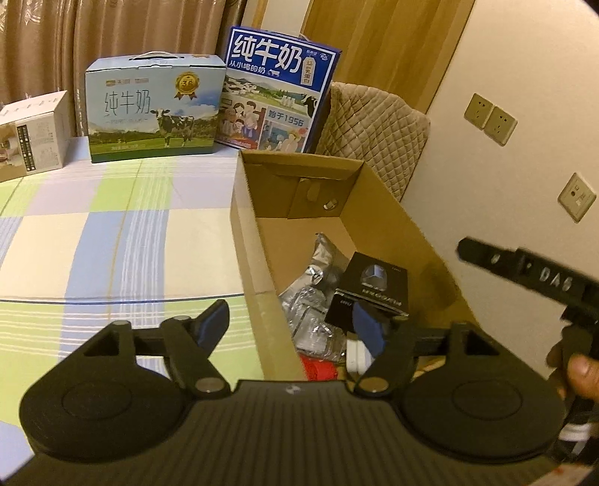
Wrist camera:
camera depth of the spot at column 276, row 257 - 429mm
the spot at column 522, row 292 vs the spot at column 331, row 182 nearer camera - The spot at column 331, row 182
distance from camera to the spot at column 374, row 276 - 317mm
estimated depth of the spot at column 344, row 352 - 302mm
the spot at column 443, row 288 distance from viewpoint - 305mm
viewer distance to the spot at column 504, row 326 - 605mm
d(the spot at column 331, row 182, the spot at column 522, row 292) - 615mm
